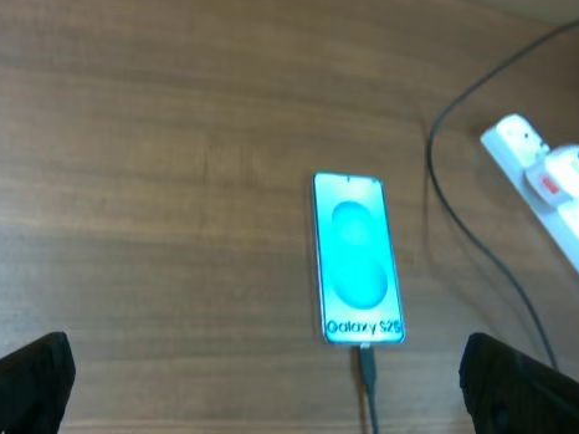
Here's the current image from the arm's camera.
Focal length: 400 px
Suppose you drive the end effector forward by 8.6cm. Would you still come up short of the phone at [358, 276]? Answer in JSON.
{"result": true}
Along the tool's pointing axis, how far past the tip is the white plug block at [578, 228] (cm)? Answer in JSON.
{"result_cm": 29.2}
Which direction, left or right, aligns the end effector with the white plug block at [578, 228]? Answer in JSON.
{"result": "right"}
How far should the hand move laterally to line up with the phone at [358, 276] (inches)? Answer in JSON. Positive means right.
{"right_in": 2.8}
